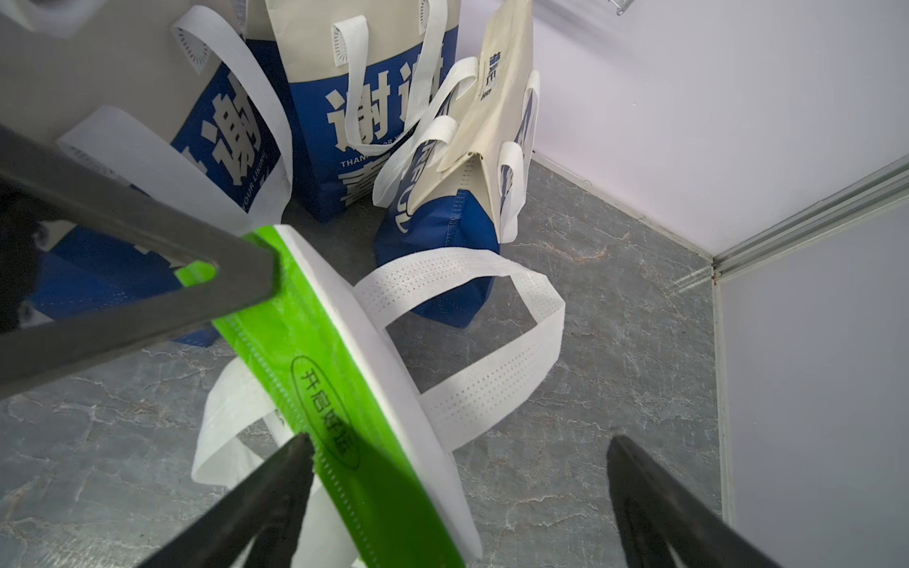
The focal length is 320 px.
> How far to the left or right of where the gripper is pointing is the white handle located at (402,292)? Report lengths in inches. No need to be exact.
That's 1 inch to the left.
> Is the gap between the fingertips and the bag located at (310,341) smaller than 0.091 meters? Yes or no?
yes
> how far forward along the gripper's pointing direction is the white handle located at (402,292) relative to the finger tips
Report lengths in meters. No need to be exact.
0.07 meters along the approach axis.
